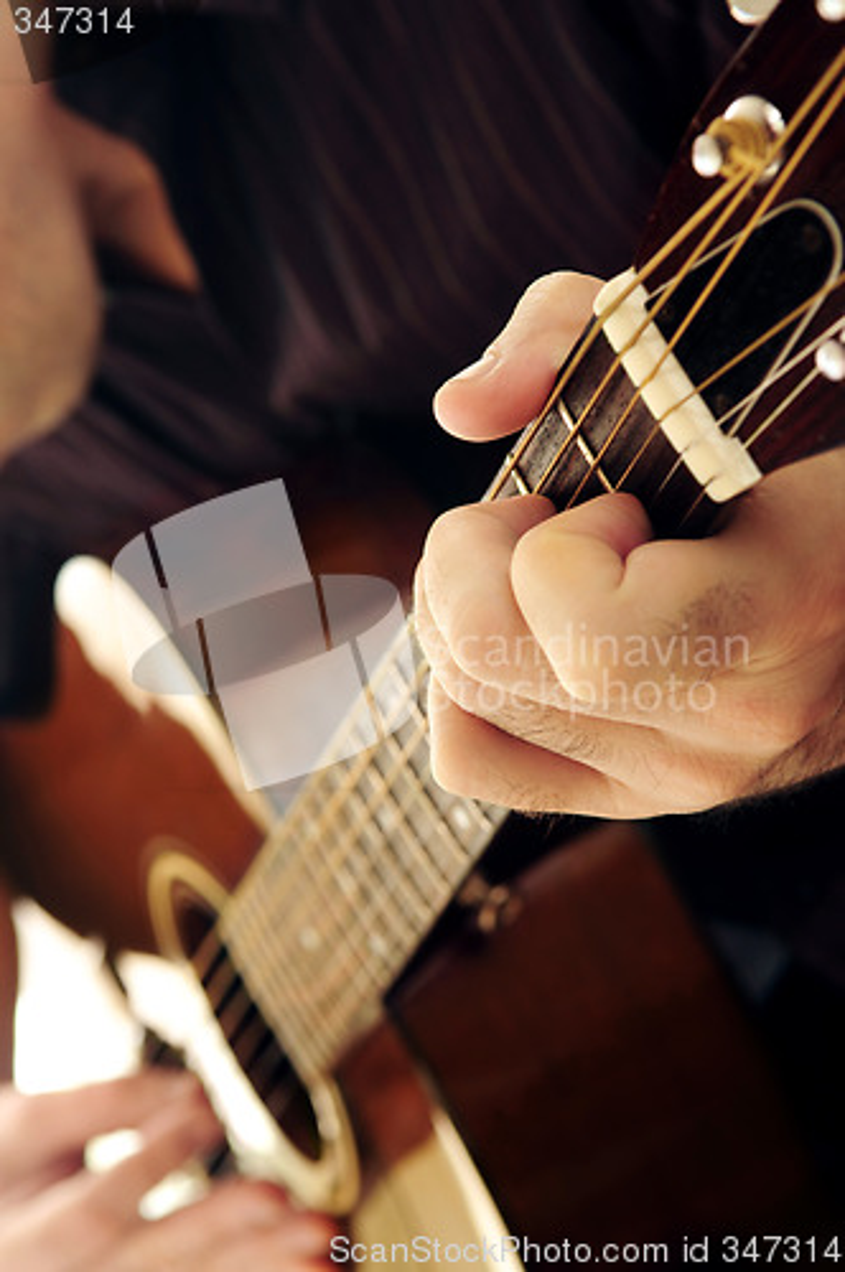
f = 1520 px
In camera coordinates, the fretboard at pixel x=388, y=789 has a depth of 35 centimeters.
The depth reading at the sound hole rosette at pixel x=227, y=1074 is 45 centimeters.
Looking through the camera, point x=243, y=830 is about 44 centimeters away.
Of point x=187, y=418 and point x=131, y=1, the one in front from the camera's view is point x=131, y=1.
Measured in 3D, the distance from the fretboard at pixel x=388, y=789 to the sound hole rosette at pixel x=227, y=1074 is 14 centimeters.
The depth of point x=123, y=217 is 47 centimeters.
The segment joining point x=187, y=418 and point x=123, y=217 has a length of 7 centimeters.
